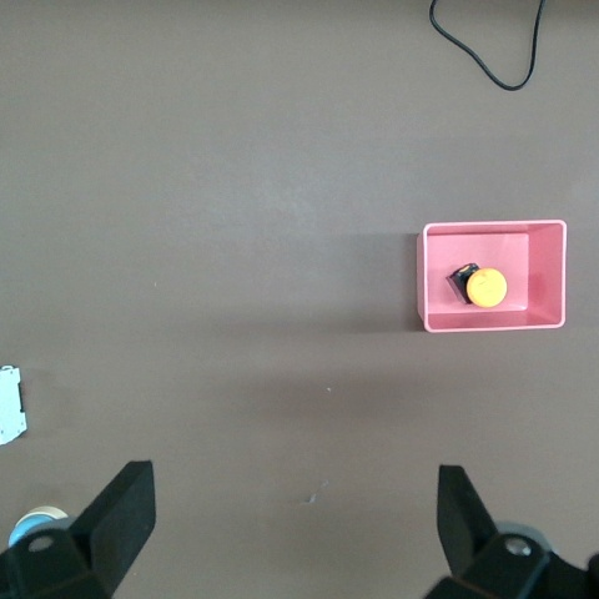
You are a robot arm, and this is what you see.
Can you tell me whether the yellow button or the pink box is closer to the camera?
the yellow button
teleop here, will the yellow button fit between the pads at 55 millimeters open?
yes
